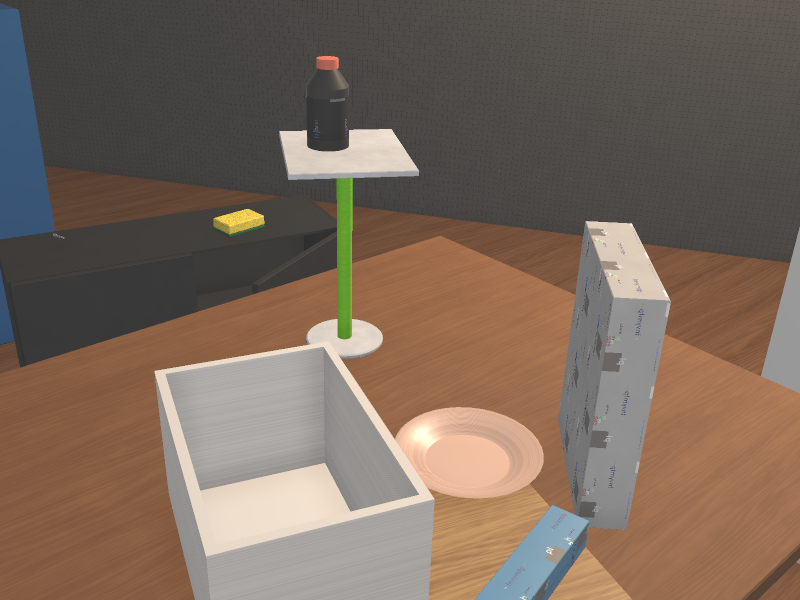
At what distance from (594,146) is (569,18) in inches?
20.01

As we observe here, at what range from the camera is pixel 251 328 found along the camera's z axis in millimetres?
1360

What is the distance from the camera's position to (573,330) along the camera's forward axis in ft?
3.482

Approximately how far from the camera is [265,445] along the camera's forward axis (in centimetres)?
100.0

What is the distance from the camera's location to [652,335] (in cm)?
84.5

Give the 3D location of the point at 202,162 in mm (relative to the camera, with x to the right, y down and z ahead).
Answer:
(-924, -643, 3914)

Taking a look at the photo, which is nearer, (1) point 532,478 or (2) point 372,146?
(1) point 532,478

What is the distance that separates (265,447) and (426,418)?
0.744ft

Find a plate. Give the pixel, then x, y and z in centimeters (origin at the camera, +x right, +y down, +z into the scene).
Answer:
(471, 452), at (9.2, 19.6, 107.3)

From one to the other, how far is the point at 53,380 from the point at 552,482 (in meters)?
0.716

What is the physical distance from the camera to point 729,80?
123.21 inches

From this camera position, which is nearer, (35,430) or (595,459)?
(595,459)

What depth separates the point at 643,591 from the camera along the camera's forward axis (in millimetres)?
875

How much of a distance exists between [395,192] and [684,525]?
285.4cm

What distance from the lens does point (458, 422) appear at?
1.119m

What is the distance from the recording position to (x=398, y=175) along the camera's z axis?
3.660 ft

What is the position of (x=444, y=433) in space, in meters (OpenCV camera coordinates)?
(0.059, 0.176, 1.104)

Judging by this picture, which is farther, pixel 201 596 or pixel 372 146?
pixel 372 146
